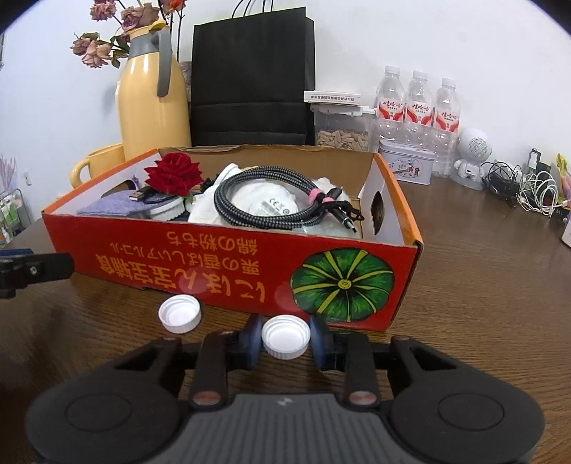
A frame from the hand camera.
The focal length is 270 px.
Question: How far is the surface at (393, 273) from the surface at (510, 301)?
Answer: The surface at (393, 273) and the surface at (510, 301) are 0.173 metres apart.

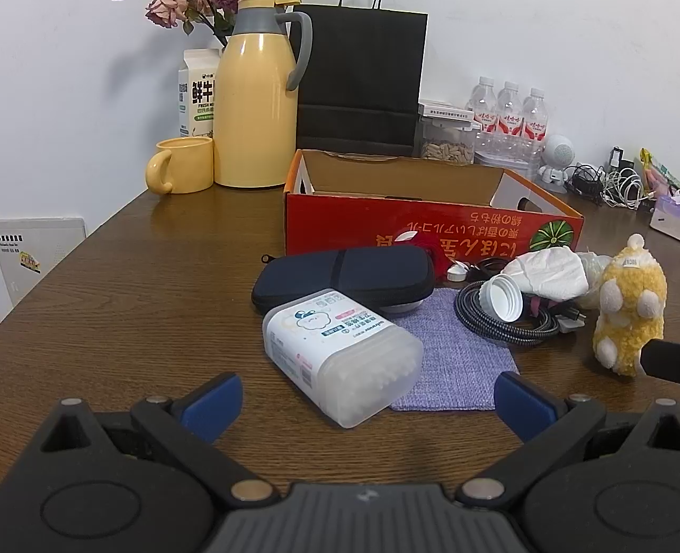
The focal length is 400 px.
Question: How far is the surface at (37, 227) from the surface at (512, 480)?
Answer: The surface at (37, 227) and the surface at (512, 480) are 1.264 metres apart.

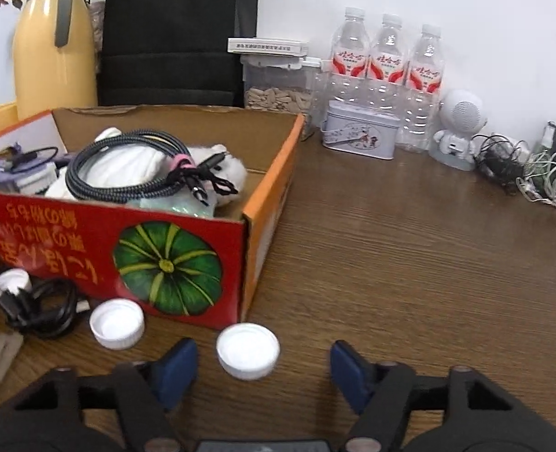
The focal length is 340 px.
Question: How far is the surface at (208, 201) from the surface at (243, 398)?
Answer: The surface at (208, 201) and the surface at (243, 398) are 0.113 metres apart.

